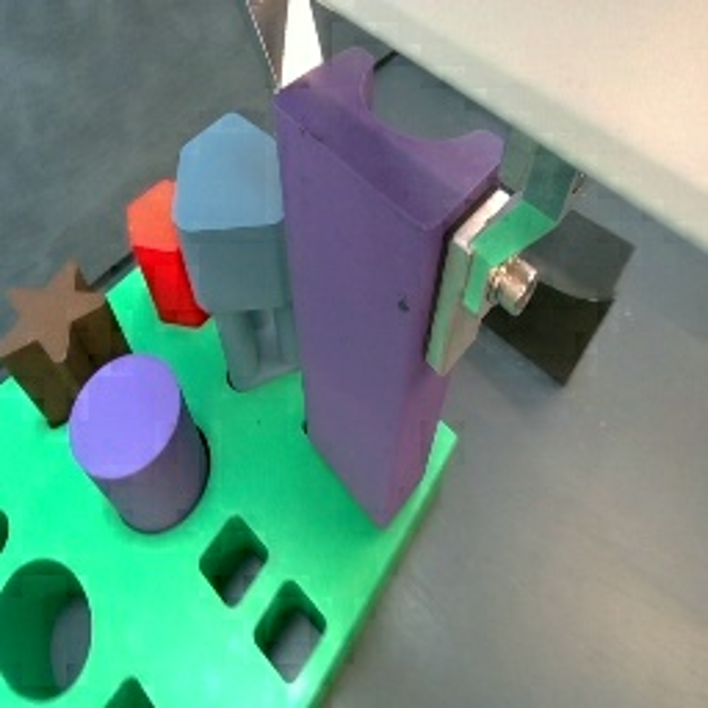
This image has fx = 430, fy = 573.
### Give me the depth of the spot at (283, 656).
24.2 centimetres.

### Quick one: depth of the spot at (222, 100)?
41.5 centimetres.

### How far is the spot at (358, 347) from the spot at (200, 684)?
13.9 centimetres.

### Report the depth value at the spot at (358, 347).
15.7 centimetres.

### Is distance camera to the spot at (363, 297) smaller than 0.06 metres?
No.

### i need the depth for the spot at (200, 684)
19.4 centimetres.

